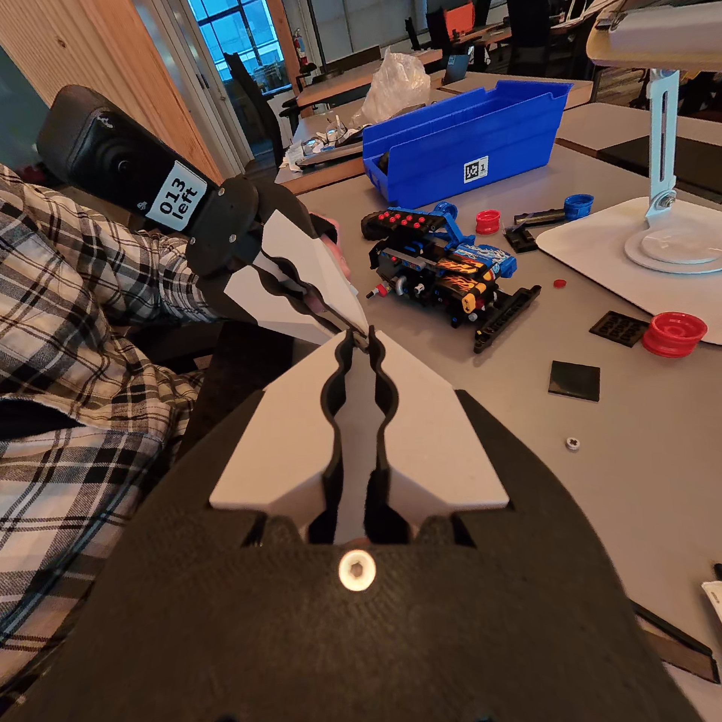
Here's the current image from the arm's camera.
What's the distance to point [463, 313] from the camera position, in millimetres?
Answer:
290
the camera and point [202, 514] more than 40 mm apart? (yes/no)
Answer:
yes
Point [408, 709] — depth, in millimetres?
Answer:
37
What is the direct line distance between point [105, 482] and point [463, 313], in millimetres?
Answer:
322
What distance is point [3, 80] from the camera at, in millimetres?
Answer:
2615
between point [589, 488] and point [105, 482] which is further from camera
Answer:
point [105, 482]
